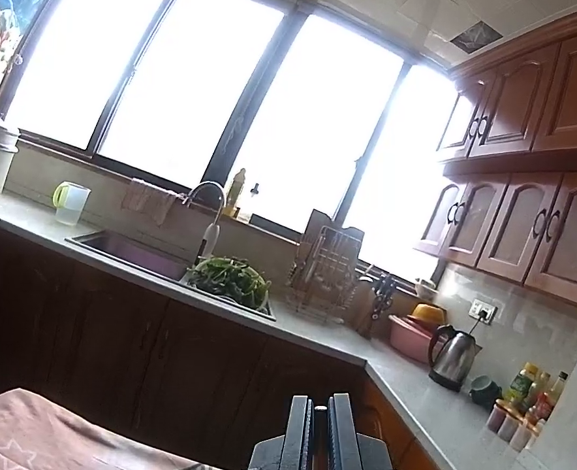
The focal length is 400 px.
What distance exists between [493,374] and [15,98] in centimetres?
276.5

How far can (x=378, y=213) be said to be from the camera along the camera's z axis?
7.006ft

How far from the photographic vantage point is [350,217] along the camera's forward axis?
6.945 feet

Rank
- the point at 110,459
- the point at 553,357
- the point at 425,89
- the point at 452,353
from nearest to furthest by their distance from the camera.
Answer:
the point at 110,459, the point at 553,357, the point at 452,353, the point at 425,89

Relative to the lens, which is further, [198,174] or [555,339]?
[198,174]

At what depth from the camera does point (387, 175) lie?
2.137 m

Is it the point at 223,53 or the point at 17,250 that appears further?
the point at 223,53

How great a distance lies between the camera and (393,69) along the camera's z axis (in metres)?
2.098

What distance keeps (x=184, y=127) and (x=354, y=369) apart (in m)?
1.435

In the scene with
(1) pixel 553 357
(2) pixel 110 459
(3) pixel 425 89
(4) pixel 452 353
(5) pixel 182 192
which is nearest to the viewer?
(2) pixel 110 459

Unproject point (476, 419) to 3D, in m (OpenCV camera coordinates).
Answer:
(0.615, 0.585, 1.114)

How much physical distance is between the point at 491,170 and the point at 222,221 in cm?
118.6

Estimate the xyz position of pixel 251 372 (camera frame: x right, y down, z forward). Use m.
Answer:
(-0.130, 0.464, 1.312)

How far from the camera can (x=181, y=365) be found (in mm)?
1285

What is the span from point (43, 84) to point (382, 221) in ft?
6.726

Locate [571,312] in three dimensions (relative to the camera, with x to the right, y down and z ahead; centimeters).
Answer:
(91.9, 21.7, 106.1)

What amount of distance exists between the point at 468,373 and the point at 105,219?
5.631 feet

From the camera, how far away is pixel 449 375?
1412 millimetres

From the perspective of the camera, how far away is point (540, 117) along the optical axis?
1.171 m

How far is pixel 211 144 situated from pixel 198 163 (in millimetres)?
113

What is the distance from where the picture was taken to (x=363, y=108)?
6.878 feet

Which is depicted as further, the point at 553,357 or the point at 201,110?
the point at 201,110

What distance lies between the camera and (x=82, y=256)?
47.65 inches
